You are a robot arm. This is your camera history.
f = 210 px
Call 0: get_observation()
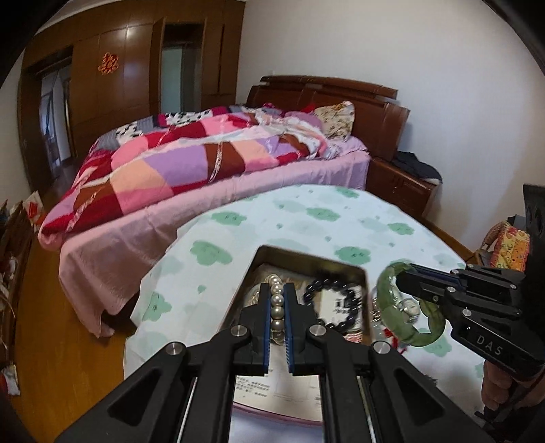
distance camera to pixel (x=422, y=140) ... 1271 millimeters
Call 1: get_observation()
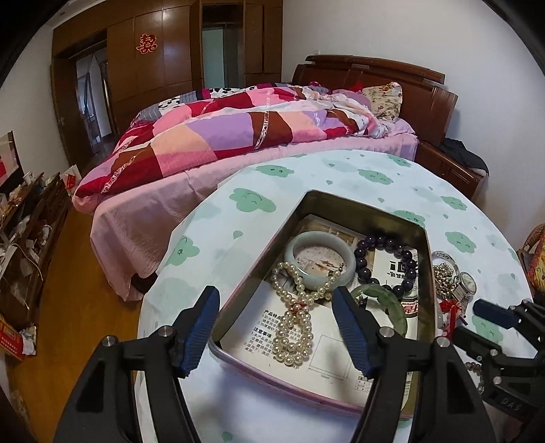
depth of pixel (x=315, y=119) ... 932 millimeters
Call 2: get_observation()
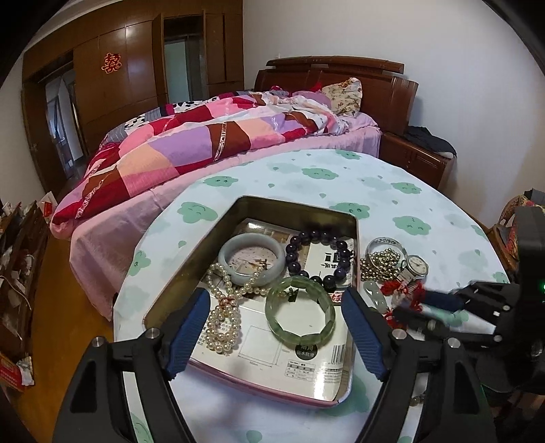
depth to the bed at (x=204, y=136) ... 767 millimeters
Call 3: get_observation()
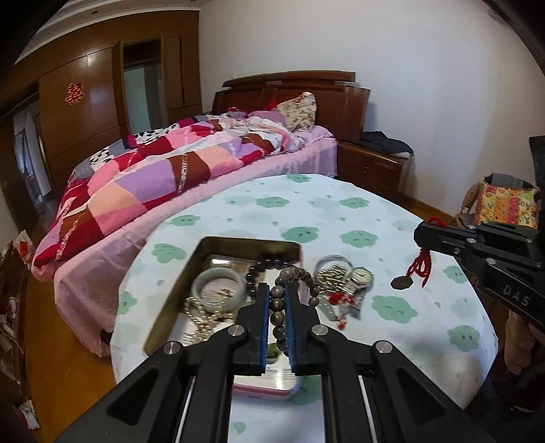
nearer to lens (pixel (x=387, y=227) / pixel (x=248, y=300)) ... pixel (x=248, y=300)
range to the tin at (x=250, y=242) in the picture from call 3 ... 301 millimeters
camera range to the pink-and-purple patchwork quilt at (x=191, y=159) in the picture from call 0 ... 752 millimeters
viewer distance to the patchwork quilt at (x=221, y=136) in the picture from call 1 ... 709 millimeters
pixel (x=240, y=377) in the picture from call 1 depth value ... 126 millimeters
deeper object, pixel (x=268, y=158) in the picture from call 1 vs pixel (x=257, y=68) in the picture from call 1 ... pixel (x=257, y=68) in the picture from call 1
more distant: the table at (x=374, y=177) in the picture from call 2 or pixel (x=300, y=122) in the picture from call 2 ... pixel (x=300, y=122) in the picture from call 2
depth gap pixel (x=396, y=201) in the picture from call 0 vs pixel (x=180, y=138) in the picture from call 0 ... 448 millimeters
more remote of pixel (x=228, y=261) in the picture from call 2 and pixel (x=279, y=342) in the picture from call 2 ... pixel (x=228, y=261) in the picture from call 2
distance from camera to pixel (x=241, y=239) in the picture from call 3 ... 300 millimeters
